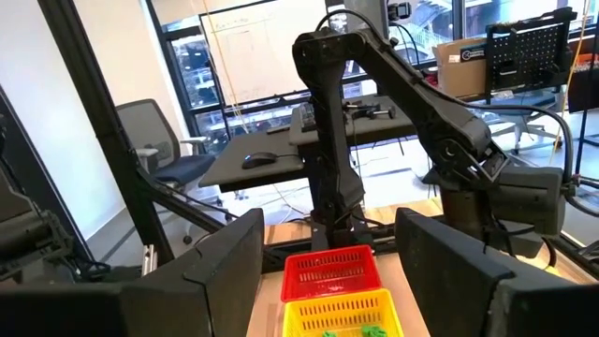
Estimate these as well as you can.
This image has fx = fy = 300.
How far must the jaws travel forward to reach the level of the yellow tray @ (335, 314) (millimeters)? A rough figure will do. Return JSON.
Answer:
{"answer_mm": 247}
Gripper needs to face the yellow tray @ (335, 314). What's the shift across and up/down (millimeters)? A rough figure will do. Return JSON. Use signs: + is right and down.
Answer:
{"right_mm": 34, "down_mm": 304}
